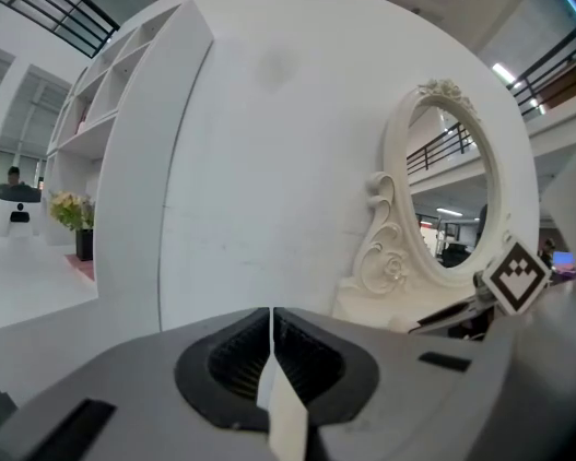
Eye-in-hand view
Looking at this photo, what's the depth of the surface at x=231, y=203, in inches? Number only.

18.8

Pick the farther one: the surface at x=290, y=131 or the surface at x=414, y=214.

surface at x=290, y=131

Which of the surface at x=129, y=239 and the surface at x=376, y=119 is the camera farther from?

surface at x=376, y=119

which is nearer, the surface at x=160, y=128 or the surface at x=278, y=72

surface at x=160, y=128

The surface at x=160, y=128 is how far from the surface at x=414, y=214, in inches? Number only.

31.8

